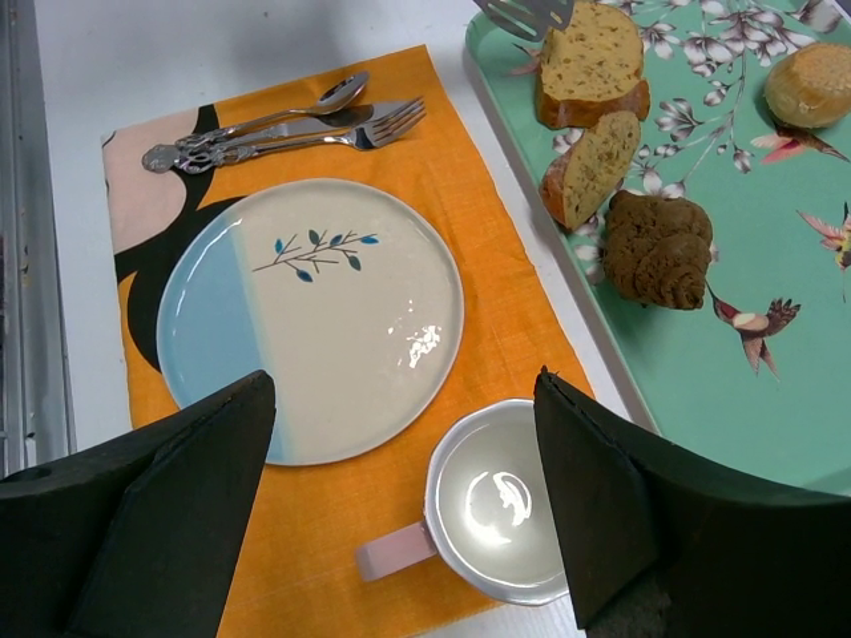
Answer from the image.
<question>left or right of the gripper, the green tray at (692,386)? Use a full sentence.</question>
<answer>To bring the tool in line with the green tray at (692,386), nudge it right.</answer>
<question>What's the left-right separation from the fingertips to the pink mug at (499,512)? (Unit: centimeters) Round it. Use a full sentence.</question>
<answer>The off-center distance of the pink mug at (499,512) from the gripper centerline is 5 cm right.</answer>
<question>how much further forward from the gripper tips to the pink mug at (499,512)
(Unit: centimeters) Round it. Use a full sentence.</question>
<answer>The axial distance from the jaws to the pink mug at (499,512) is 3 cm.</answer>
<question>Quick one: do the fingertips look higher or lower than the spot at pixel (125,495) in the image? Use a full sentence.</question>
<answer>In the image, the fingertips appear higher than the spot at pixel (125,495).</answer>
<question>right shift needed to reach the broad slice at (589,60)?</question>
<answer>Yep.</answer>
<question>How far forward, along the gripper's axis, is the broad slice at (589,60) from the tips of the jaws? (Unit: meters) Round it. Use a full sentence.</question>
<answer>The forward offset of the broad slice at (589,60) from the gripper's fingertips along the tool axis is 0.34 m.</answer>
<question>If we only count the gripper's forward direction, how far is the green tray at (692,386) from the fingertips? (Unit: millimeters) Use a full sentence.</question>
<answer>The gripper's remaining advance to be level with the green tray at (692,386) is 105 mm.</answer>
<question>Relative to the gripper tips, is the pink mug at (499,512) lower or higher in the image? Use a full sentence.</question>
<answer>The pink mug at (499,512) is lower in the image.</answer>
